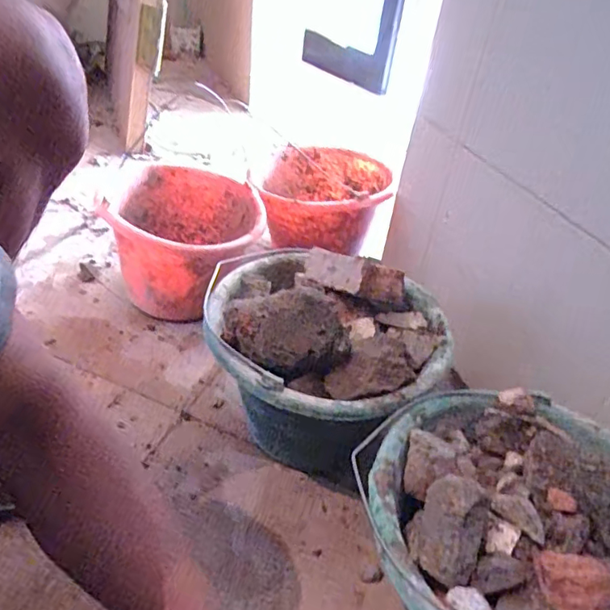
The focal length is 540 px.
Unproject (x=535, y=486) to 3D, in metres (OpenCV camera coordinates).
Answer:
(0.193, 0.152, 0.450)

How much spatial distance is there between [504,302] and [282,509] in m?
0.396

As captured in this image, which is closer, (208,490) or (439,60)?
(439,60)

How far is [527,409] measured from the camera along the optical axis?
1.650 feet

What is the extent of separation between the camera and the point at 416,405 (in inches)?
19.82

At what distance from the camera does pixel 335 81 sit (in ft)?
5.408

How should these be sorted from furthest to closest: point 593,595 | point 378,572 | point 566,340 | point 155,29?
point 155,29 > point 566,340 > point 378,572 > point 593,595

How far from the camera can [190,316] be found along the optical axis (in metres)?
0.772

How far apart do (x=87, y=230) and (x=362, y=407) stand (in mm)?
644

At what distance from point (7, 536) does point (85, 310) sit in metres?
0.339

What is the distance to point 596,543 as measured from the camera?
410 millimetres

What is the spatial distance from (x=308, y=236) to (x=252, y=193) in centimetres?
11.0

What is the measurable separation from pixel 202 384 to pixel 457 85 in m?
0.478

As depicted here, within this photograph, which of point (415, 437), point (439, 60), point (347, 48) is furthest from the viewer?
point (347, 48)

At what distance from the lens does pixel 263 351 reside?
20.14 inches

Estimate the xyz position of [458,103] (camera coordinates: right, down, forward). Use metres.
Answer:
(0.128, -0.168, 0.448)

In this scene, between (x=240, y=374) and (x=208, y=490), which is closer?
(x=240, y=374)

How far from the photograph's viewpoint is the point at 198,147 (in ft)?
3.961

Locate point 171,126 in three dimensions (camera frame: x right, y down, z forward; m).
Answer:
(-0.316, -0.423, 1.269)

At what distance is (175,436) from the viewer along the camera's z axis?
0.637m

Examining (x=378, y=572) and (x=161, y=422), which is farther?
(x=161, y=422)

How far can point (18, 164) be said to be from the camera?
0.368 m

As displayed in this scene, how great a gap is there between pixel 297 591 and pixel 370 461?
17.7 centimetres
